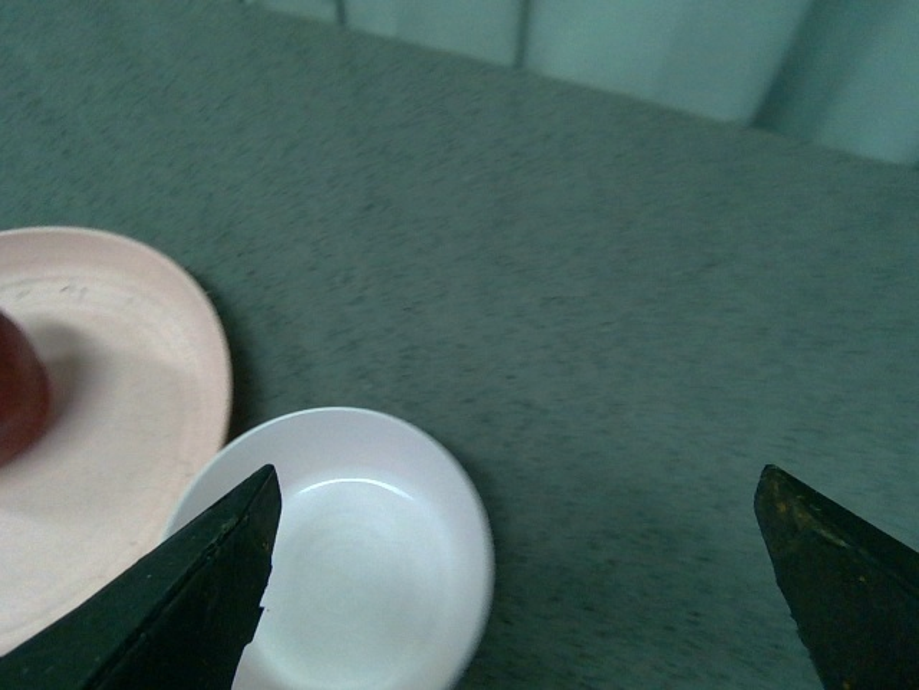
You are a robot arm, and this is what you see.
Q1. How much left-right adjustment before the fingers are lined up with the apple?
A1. left by 19.8 centimetres

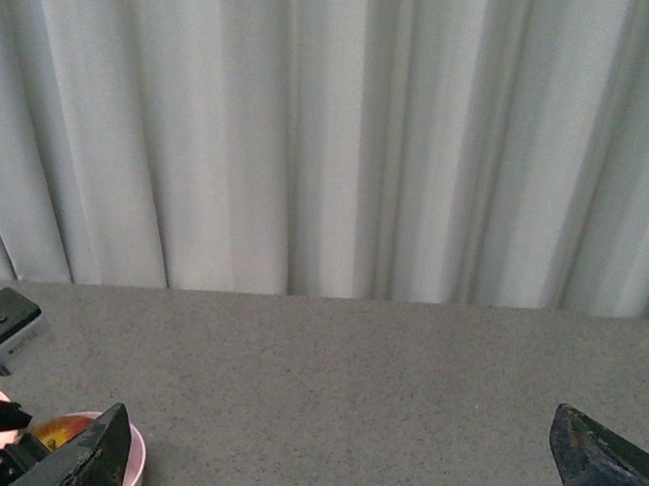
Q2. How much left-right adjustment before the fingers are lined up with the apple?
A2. left by 20.9 centimetres

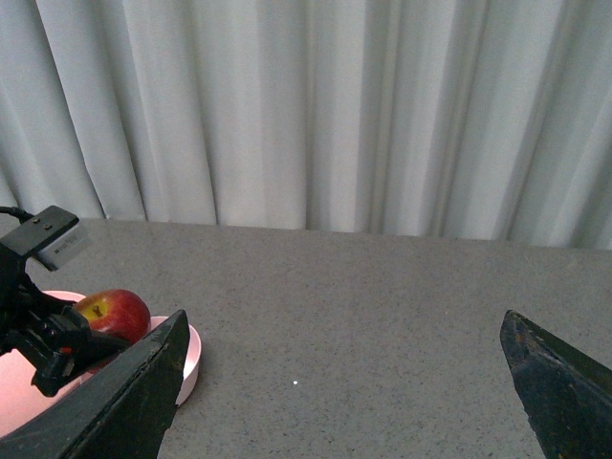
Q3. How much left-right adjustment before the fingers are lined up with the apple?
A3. left by 18.9 centimetres

